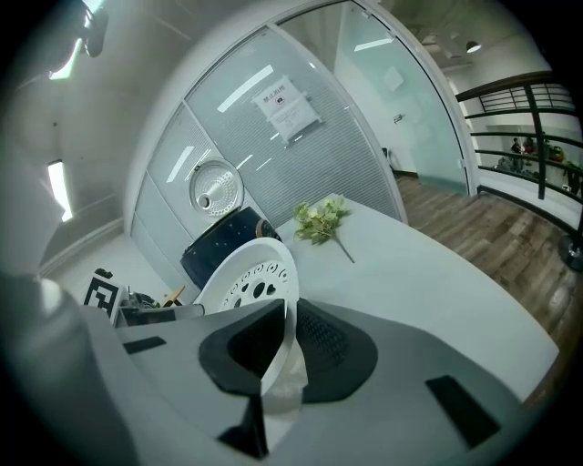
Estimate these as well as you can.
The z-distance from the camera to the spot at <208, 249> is 27.6 centimeters.
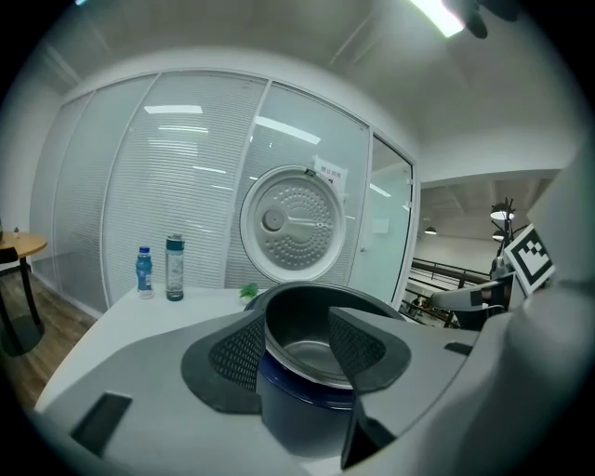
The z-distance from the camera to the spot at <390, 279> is 164.2 centimeters.
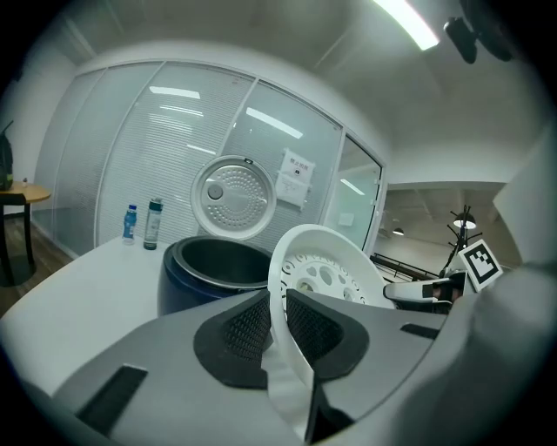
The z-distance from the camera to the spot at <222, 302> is 7.8 centimeters.
